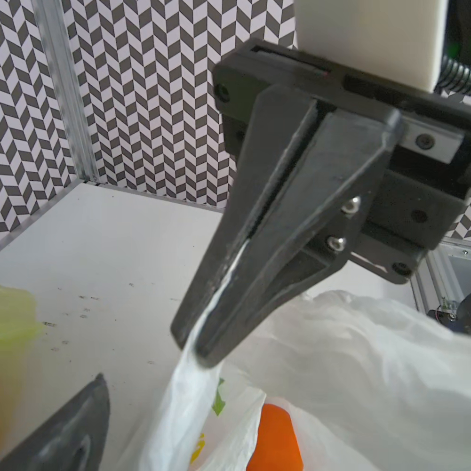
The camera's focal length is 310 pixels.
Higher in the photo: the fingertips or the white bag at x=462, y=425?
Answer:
The fingertips
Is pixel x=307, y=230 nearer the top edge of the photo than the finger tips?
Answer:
Yes
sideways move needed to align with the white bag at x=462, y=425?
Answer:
Right: 5.1cm
